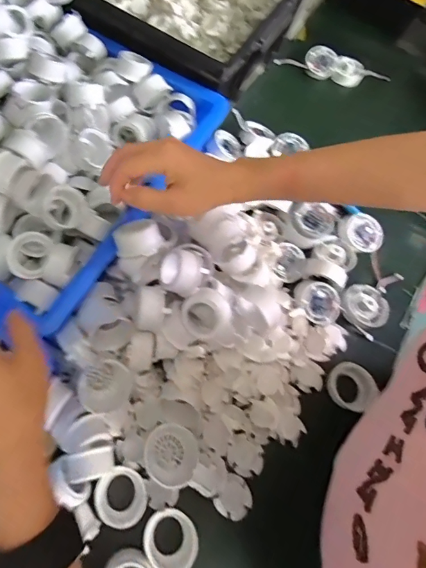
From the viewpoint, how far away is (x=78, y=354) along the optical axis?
47.2 cm

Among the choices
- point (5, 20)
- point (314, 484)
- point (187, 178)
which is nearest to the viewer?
point (187, 178)

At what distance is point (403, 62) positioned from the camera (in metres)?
0.835

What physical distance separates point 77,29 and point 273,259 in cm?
44.4

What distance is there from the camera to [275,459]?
0.700m

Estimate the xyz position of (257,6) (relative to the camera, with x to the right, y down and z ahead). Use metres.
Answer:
(0.080, -0.486, 0.646)

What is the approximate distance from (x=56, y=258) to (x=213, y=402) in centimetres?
26.0

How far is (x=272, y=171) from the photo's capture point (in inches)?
14.40

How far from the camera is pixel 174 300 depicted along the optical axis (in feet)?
1.619

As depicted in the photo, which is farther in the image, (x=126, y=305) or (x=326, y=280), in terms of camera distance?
(x=326, y=280)

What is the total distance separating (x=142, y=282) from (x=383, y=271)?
385 mm

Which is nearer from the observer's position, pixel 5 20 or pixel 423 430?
pixel 423 430

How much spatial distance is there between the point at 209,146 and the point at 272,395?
0.359m

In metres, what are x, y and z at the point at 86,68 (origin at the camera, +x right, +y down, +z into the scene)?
(-0.200, -0.338, 0.559)

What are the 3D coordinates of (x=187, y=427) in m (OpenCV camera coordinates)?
(-0.038, 0.159, 0.527)

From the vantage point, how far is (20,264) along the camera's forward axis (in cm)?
46.1

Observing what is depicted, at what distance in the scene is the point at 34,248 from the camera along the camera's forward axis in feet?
1.576

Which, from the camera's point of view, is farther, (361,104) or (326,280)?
(361,104)

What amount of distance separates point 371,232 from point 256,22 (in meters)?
0.395

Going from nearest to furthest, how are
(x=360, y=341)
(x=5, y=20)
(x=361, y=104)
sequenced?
(x=5, y=20) → (x=360, y=341) → (x=361, y=104)

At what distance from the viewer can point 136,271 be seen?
1.525ft

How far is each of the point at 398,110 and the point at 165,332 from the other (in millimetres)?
664

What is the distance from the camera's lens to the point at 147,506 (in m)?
0.504
